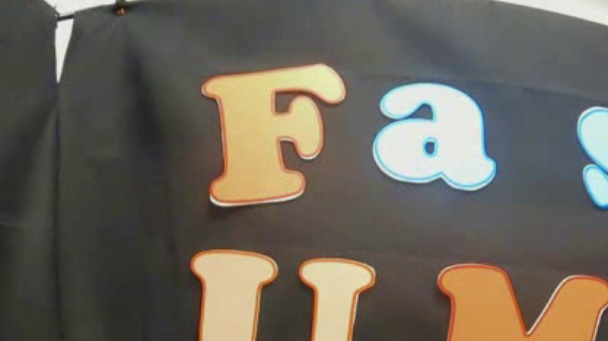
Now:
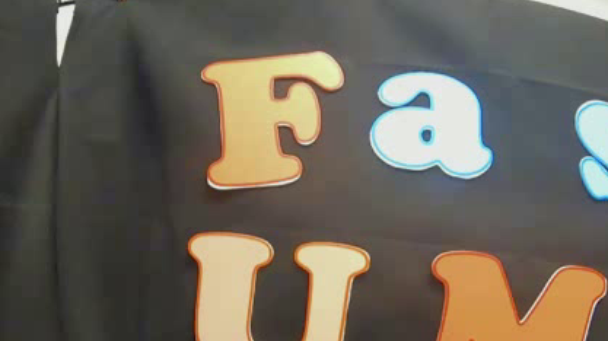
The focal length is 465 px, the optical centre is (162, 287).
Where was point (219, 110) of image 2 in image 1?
[221, 125]
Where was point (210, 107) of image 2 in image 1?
[212, 122]
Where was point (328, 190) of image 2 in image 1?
[332, 204]
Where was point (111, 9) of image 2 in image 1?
[110, 23]
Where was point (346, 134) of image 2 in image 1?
[348, 148]
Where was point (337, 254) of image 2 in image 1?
[342, 270]
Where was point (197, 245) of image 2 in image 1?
[200, 263]
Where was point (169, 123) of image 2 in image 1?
[171, 138]
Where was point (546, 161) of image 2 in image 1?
[549, 169]
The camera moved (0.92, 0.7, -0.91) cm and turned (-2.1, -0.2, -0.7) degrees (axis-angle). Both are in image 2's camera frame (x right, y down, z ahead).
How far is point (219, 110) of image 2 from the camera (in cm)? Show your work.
Match in image 1: (221, 125)
Lens distortion: too large to triangulate
Depth by eye ≈ 83.0 cm
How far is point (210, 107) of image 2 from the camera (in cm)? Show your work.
Match in image 1: (212, 122)
Lens distortion: too large to triangulate
Depth by eye ≈ 83.1 cm
